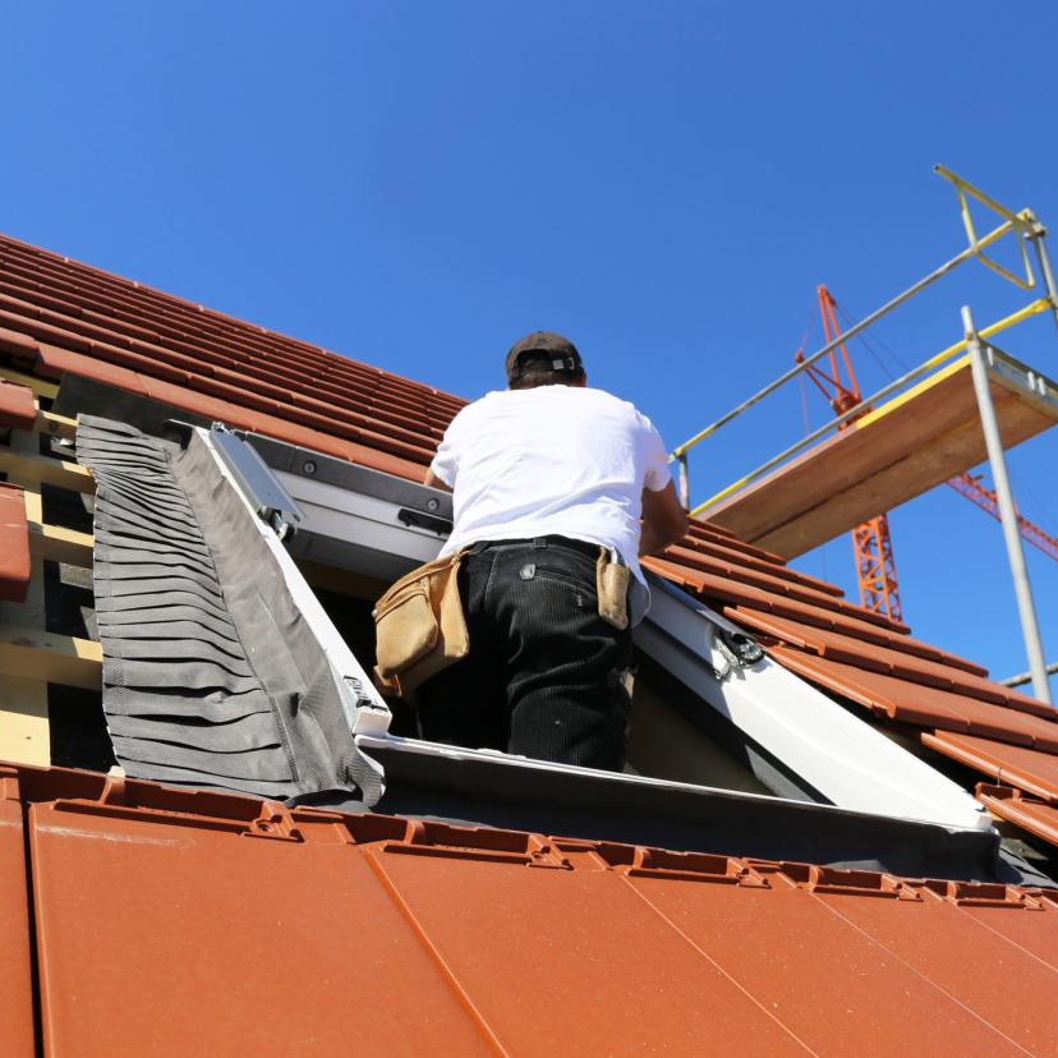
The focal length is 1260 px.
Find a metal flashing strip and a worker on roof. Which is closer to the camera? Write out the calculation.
Metal flashing strip: pixel (671, 813), depth ≈ 208.9 cm
Worker on roof: pixel (548, 559), depth ≈ 263.0 cm
Comparison: 208.9 < 263.0
Closer to the camera: metal flashing strip
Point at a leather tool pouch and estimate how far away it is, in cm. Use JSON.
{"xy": [421, 625], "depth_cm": 252.9}
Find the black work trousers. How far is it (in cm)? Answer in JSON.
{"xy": [534, 658], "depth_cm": 254.9}
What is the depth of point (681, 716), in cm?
312.3
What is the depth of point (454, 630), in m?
2.526
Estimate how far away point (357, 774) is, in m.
1.843
